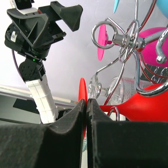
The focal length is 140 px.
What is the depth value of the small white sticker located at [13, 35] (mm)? Roughly 398 mm
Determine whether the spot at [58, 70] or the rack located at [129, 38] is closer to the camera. The rack located at [129, 38]
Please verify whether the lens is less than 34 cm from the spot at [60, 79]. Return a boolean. False
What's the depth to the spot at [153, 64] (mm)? Roughly 279 mm
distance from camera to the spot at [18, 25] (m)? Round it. Roughly 0.32 m
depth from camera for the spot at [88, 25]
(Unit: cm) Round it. Roughly 67 cm
